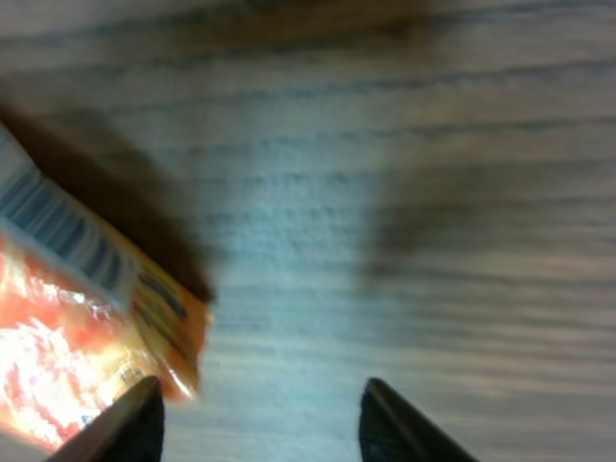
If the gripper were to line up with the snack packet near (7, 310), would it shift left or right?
Left
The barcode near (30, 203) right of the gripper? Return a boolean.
False
